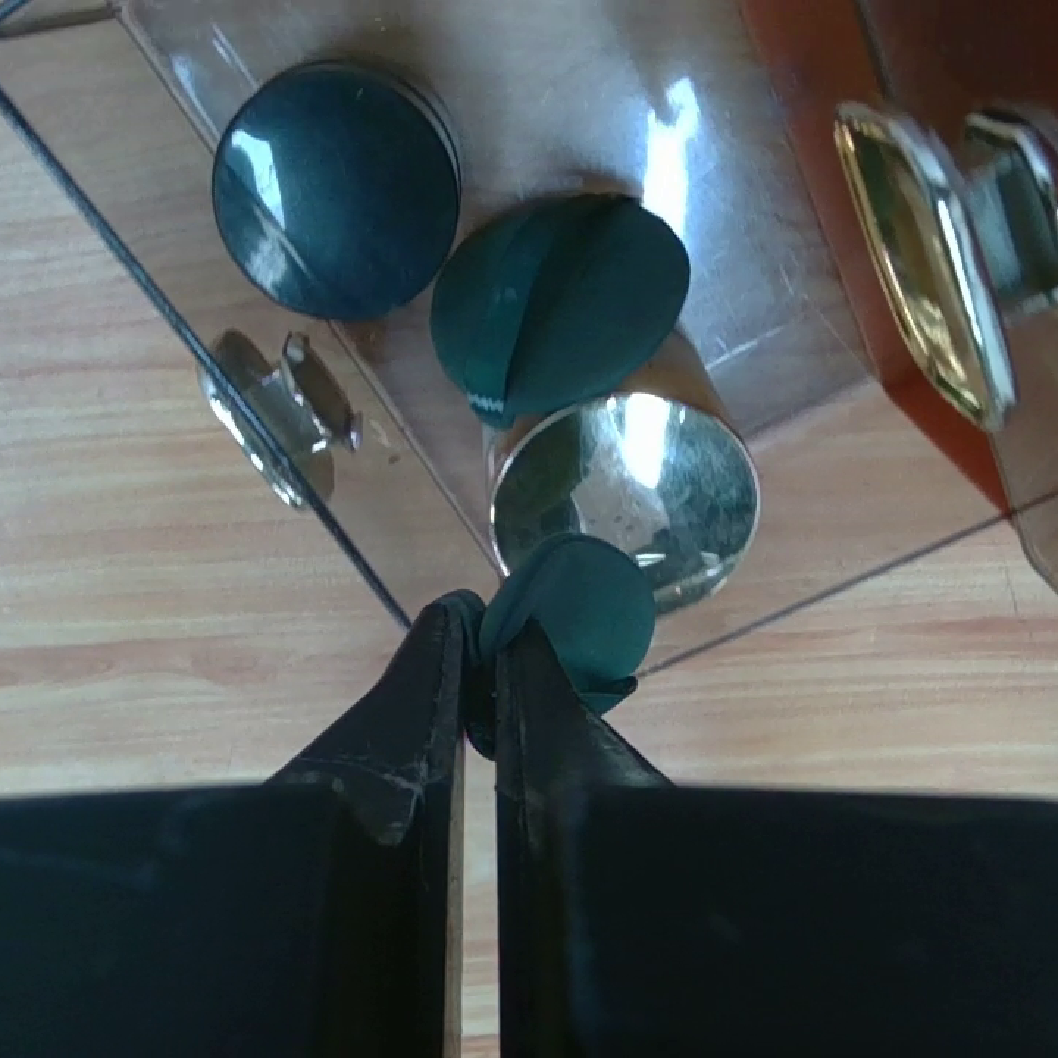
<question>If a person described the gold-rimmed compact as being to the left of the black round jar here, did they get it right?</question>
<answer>No.</answer>
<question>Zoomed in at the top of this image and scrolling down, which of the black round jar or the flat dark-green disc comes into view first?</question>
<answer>The black round jar.</answer>
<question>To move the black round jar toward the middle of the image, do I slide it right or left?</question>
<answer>Right.</answer>
